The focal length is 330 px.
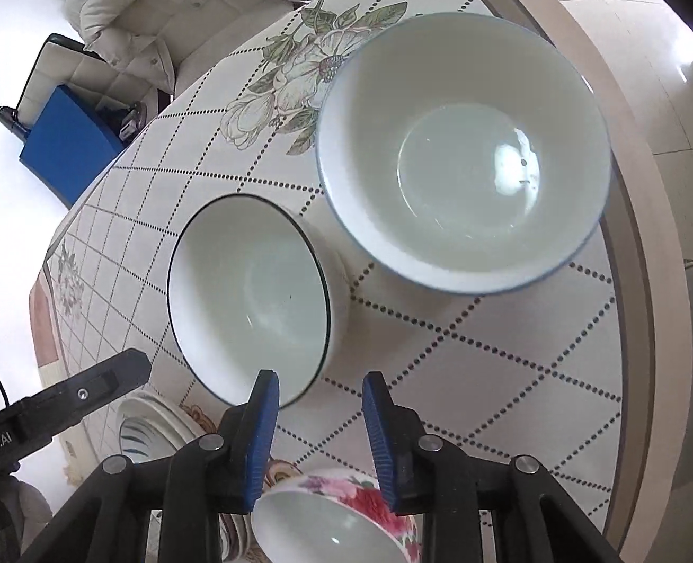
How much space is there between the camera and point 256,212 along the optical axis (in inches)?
6.68

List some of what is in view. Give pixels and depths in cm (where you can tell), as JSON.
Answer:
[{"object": "small flowered bowl", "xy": [332, 536], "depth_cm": 20.2}, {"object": "plates", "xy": [152, 430]}, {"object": "black-rimmed bowl", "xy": [253, 297], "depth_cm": 22.9}, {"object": "large blue-patterned bowl", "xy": [465, 149], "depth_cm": 16.2}, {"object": "tabletop", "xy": [481, 361], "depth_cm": 16.6}]

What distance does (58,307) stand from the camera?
45.8cm

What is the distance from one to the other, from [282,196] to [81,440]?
75.1 centimetres

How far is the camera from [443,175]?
0.168 meters

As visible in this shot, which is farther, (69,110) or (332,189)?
(69,110)

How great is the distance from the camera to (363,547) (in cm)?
20.3

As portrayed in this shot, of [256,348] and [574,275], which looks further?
[256,348]

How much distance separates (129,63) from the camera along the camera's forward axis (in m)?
0.562

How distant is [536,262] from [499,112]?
0.339 feet

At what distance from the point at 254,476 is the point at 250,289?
17.4 cm

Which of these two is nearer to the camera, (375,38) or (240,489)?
(240,489)

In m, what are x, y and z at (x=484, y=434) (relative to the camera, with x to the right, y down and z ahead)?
(0.083, 0.089, 0.166)

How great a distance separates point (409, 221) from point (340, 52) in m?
0.130

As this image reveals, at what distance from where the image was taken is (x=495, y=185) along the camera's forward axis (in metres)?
0.157

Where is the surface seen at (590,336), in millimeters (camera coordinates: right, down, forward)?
(133, 27, 139)

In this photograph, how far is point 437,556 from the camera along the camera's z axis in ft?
0.135

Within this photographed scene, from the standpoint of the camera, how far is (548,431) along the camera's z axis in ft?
0.489
